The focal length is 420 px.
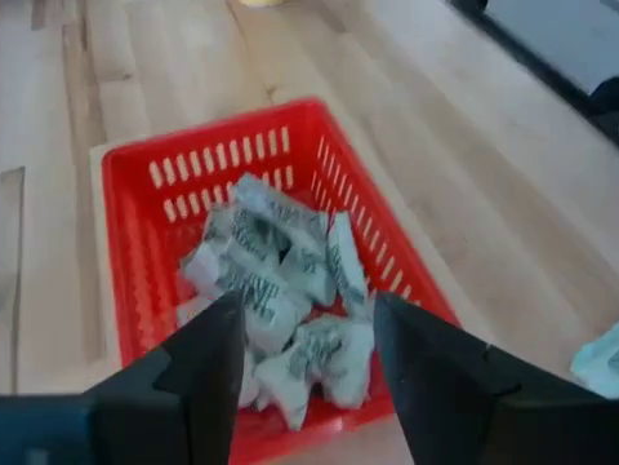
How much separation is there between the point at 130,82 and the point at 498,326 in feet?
1.019

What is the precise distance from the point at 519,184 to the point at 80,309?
26.1 cm

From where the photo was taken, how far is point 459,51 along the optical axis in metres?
0.349

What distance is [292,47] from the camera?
354mm

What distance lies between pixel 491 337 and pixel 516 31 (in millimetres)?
281

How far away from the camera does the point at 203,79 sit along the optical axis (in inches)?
12.88

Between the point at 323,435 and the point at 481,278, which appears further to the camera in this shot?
the point at 481,278

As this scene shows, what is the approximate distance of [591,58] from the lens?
1.099ft

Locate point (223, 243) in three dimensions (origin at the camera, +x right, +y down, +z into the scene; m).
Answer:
(-0.039, 0.005, 0.188)

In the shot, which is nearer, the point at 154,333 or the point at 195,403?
the point at 195,403

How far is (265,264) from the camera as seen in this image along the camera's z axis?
0.653ft

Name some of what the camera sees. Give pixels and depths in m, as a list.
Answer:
- red tray [143, 246]: 0.192 m

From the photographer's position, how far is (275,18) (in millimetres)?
383

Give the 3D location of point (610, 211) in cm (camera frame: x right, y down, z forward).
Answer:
(16.9, -1.2, 24.9)

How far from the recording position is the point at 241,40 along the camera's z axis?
361 millimetres

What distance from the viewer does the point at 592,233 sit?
0.240m

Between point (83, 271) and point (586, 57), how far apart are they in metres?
0.387

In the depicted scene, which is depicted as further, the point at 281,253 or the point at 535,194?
the point at 535,194
